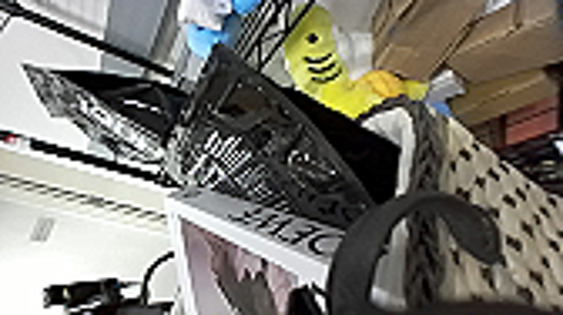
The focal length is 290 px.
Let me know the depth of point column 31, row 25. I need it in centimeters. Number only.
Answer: 75.9
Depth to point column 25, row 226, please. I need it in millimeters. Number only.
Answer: 2080
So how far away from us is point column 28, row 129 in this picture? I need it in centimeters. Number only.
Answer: 115.5
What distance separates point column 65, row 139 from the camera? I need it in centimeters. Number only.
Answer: 123.6
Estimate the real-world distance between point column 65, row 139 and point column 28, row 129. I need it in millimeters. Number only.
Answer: 126
